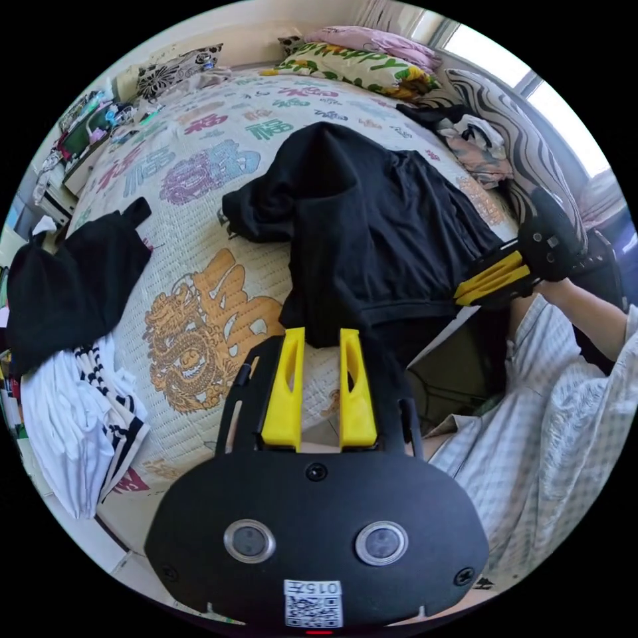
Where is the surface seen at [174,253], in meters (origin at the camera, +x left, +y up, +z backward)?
(0.220, 0.108, -0.214)

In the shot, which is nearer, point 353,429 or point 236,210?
point 353,429

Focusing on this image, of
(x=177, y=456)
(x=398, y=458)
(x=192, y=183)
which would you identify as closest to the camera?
(x=398, y=458)

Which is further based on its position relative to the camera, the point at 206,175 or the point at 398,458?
the point at 206,175

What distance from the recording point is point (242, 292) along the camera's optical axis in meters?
0.22

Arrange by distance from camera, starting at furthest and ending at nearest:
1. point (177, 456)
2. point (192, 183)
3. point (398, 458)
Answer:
1. point (192, 183)
2. point (177, 456)
3. point (398, 458)

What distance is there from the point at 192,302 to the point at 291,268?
139 mm

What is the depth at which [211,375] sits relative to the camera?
0.640ft

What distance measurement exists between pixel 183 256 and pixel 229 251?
0.08m

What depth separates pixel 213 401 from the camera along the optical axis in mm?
188

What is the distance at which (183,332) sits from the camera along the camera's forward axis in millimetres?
202

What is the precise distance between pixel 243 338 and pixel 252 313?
0.03 metres

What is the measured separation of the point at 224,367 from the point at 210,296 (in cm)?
9.3

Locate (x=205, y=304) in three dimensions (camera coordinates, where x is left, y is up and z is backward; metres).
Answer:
(0.149, 0.027, -0.211)

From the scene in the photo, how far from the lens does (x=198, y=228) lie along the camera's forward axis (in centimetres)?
22.4

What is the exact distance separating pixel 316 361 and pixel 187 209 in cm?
31.7

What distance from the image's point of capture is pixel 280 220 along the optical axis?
212 millimetres

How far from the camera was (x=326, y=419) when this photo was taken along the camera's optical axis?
0.738 feet

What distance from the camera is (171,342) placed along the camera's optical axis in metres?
0.20

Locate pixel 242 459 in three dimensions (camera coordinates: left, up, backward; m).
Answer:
(0.025, -0.043, -0.048)

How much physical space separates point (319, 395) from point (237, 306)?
0.15m

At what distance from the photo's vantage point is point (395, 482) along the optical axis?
0.04 m
